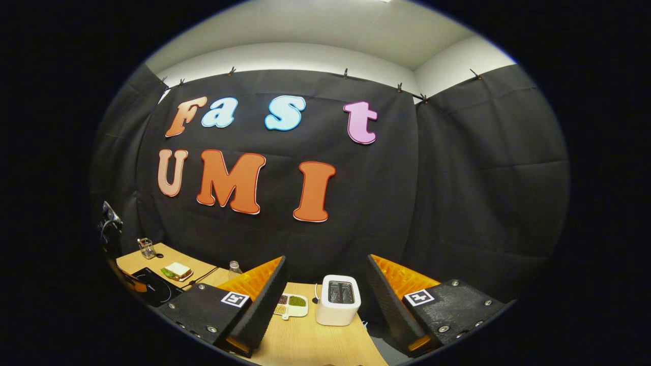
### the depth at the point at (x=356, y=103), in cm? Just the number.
75.3

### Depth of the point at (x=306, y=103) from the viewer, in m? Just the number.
0.726

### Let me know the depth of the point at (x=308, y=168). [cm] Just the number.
68.8

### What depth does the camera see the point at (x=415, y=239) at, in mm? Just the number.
676

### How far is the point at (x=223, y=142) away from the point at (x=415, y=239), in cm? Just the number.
107.6

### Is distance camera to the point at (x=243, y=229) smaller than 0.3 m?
No

